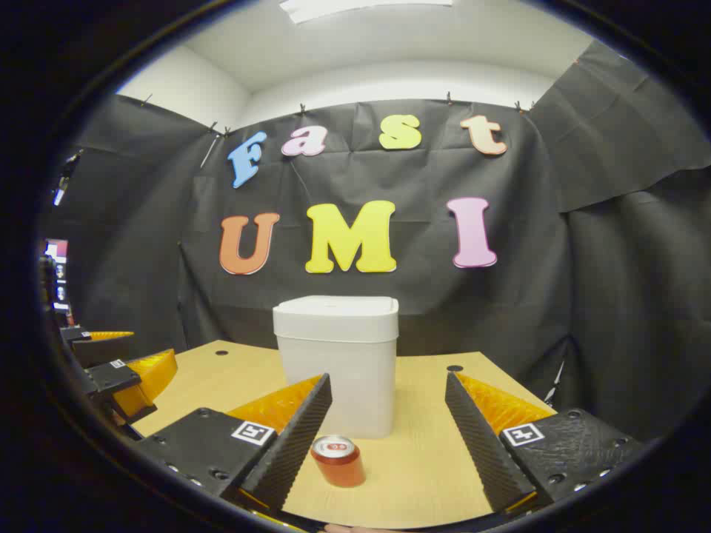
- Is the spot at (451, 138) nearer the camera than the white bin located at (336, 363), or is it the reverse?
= white bin located at (336, 363)
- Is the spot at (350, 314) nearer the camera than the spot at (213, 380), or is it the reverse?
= spot at (350, 314)
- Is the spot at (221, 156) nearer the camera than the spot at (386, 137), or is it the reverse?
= spot at (386, 137)
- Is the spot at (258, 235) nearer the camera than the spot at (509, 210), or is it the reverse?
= spot at (509, 210)
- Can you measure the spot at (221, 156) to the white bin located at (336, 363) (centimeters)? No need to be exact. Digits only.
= 144
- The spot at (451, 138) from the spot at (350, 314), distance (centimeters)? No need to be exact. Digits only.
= 99
